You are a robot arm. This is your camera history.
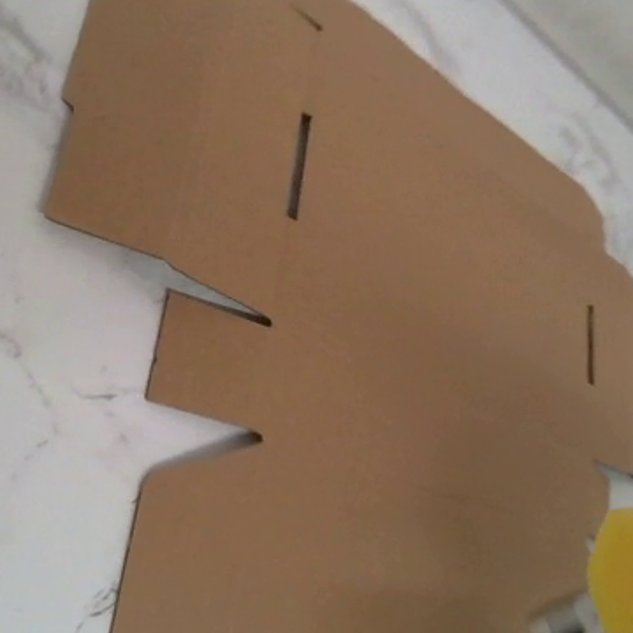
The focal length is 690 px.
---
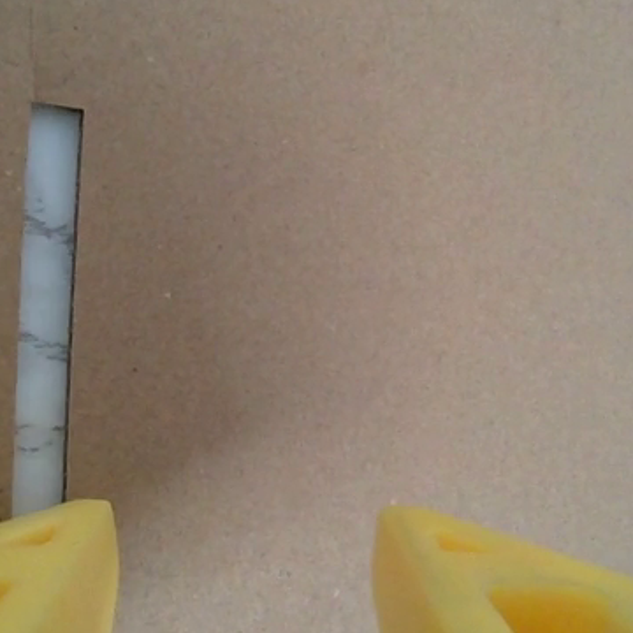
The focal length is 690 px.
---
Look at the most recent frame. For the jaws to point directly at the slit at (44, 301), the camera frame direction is up.
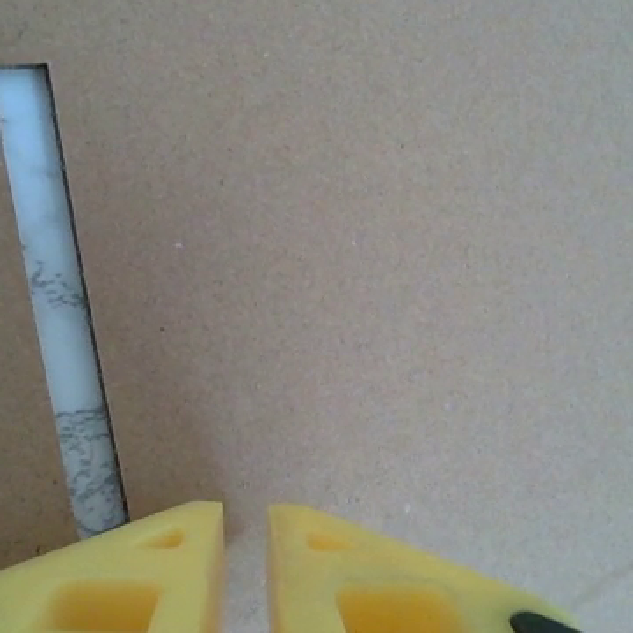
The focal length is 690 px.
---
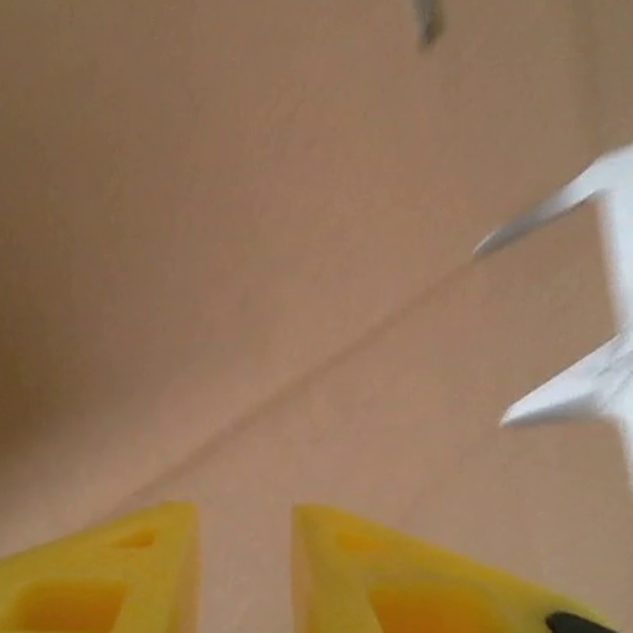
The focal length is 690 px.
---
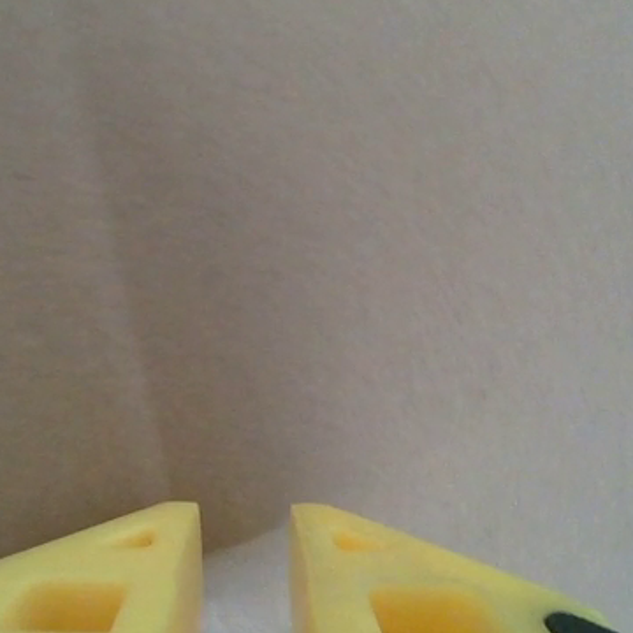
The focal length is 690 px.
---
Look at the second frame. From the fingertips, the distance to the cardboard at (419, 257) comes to 0.063 meters.
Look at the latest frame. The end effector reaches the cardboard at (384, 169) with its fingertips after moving 0.020 meters right, 0.042 meters up and 0.033 meters forward.
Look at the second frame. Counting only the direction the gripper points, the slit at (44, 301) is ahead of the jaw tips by 0.012 meters.
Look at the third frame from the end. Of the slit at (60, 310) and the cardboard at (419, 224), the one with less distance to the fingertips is the slit.
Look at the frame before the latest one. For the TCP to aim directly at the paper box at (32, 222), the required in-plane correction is 0.035 meters left and 0.032 meters up.
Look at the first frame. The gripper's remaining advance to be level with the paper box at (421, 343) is 0.253 meters.
